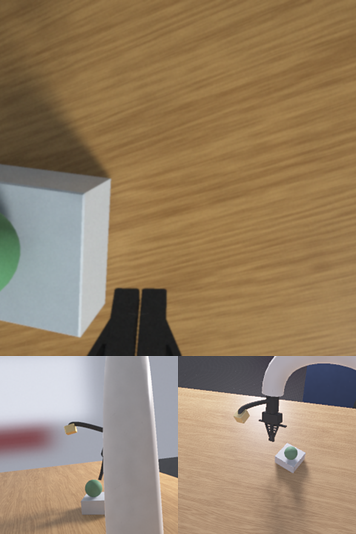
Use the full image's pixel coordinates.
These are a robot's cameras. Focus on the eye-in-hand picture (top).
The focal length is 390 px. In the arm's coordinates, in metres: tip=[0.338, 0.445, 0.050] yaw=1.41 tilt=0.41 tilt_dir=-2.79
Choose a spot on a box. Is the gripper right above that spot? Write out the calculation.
Box: at (49, 240)
Where the gripper would land: (172, 240)
Gap right in the picture ≈ -0.051 m
Gap up in the picture ≈ 0.008 m
Picture right, in the arm's axes = (cos(yaw), sin(yaw)) = (cos(1.41), sin(1.41)) = (0.160, 0.987)
Picture up, in the arm's axes = (-sin(yaw), cos(yaw)) = (-0.987, 0.160)
Move = gap right × picture right + gap up × picture up = -0.051 × (0.160, 0.987) + 0.008 × (-0.987, 0.160) = (-0.016, -0.049) m
Goal = tip + move = (0.338, 0.445) + (-0.016, -0.049) = (0.322, 0.396) m
Length of the move = √((-0.016)² + (-0.049)²) = 0.052 m
Lined up (within 0.02 m)? 0.052 ≥ 0.02, so no
